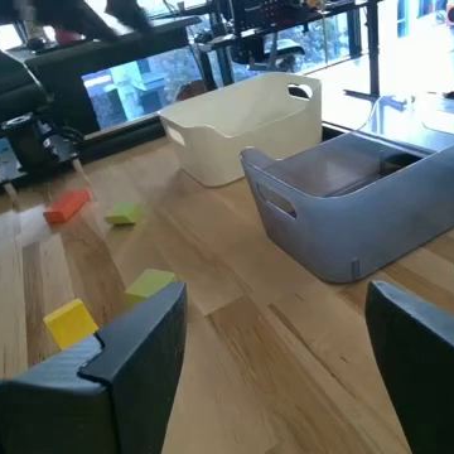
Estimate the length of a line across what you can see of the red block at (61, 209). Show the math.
True span ≈ 6.4 cm
Endpoints: (49, 221), (84, 189)
Span in the image = √((84 - 49)² + (221 - 189)²) = 47 px
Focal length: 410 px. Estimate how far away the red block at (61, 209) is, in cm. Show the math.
Distance from the camera = focal length · true span / span in the image = 410 · 6.4 / 47 = 55.8 cm
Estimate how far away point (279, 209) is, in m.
0.334
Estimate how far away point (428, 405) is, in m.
0.077
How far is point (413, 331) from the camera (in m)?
0.081
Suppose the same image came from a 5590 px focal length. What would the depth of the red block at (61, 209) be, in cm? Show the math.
Distance from the camera = focal length · true span / span in the image = 5590 · 6.4 / 47 = 761.2 cm
